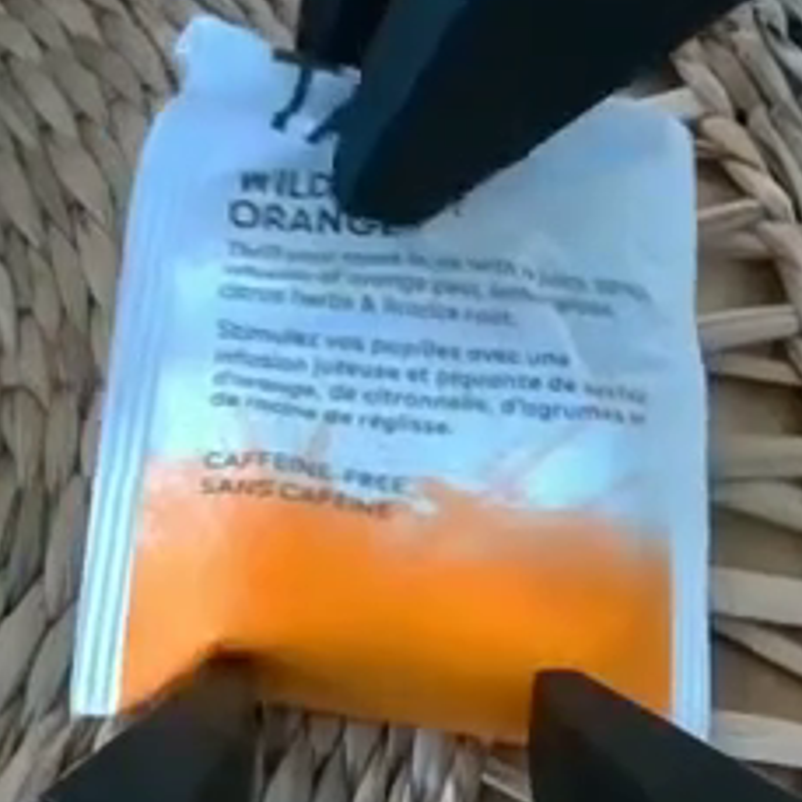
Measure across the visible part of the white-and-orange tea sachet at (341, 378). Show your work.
Physical size ≈ 6.3 cm
Opposite edges: (109, 363), (707, 402)
Size in pixels = √((707 − 109)² + (402 − 363)²) = 599 px
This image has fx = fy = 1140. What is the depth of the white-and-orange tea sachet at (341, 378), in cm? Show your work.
Distance from the camera = focal length × physical size / size in pixels = 1140 × 6.3 / 599 = 12.0 cm
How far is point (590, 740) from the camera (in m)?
0.090
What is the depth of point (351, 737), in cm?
11.2
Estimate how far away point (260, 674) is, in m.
0.109
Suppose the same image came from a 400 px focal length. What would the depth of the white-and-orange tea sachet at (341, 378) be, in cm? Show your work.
Distance from the camera = focal length × physical size / size in pixels = 400 × 6.3 / 599 = 4.2 cm
